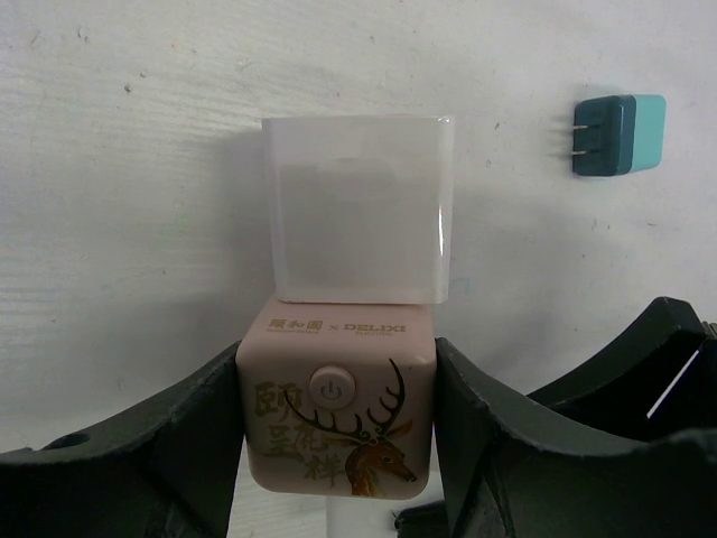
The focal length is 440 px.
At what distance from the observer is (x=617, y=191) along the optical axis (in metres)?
0.270

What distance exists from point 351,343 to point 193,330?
0.266ft

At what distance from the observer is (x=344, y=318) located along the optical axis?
4.97 inches

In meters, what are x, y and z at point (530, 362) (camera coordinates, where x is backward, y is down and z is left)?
(-0.263, 0.054, -0.100)

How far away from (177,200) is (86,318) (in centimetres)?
5.1

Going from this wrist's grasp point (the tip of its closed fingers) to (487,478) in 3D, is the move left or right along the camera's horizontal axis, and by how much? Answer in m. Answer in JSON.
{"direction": "right", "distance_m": 0.031}

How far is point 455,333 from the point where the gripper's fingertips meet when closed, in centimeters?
9.9

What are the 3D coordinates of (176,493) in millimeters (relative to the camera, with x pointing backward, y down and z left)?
(-84, 43, 37)

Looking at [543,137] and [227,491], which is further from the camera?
[543,137]

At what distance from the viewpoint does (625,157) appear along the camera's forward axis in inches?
8.89

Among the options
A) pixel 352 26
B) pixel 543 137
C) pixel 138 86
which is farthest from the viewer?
pixel 543 137

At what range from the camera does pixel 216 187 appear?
0.528ft

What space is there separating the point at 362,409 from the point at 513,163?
0.537ft

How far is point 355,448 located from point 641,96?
0.743 feet

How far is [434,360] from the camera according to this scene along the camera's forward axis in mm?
116

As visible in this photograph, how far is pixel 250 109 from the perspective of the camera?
0.161 meters

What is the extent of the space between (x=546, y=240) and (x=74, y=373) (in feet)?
0.766

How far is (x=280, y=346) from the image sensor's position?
0.377ft

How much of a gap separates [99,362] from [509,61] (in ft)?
0.726

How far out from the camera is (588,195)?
0.258m

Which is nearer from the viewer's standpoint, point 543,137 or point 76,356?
point 76,356

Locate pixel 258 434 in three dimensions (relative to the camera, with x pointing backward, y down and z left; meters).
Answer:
(-0.120, 0.045, 0.030)

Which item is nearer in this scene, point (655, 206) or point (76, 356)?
point (76, 356)

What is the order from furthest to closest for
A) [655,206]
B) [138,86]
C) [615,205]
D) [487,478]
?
1. [655,206]
2. [615,205]
3. [138,86]
4. [487,478]

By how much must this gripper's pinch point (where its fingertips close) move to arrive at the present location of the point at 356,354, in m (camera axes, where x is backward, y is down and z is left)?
(0.035, -0.003, -0.006)

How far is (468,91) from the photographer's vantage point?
0.204 m

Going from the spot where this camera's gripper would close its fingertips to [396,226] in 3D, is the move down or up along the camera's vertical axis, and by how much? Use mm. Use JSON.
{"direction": "up", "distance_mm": 38}
